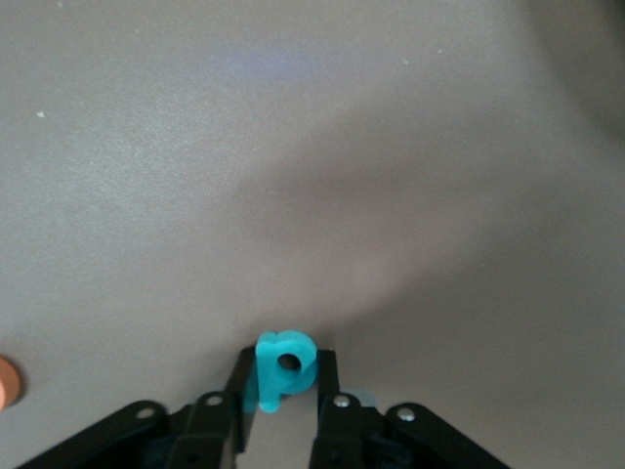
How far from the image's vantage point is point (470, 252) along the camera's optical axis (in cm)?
14.9

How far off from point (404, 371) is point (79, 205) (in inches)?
5.82

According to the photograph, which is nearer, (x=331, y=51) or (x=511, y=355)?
(x=331, y=51)

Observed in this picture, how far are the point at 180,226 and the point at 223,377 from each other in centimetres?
6.6

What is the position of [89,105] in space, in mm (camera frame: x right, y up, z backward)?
(-85, 49, -140)

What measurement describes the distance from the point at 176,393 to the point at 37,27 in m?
0.151

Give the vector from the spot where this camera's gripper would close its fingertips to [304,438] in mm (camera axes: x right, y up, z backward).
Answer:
(6, -29, -1)

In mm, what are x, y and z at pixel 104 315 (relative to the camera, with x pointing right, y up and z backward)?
(-87, -33, -155)

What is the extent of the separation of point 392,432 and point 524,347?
0.270 ft

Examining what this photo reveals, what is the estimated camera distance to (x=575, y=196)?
145 millimetres

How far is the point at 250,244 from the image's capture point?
149mm

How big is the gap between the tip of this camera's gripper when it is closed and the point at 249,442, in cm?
3.6

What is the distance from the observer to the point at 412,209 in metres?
0.146

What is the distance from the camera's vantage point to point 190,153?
0.143 meters

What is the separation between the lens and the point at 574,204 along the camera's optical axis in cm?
14.5

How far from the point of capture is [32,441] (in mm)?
165

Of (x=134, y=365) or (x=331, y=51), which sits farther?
(x=134, y=365)

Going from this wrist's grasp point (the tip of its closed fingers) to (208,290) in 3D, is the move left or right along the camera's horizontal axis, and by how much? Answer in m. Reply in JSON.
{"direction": "left", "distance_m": 0.032}

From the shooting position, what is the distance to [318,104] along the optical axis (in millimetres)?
140

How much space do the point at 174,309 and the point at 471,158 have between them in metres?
0.131

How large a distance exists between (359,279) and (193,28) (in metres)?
0.112

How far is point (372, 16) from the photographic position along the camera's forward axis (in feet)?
0.440

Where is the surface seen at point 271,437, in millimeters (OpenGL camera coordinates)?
(-19, -88, -164)

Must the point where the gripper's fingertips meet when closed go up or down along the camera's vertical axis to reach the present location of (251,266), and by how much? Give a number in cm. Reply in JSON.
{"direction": "up", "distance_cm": 4.8}
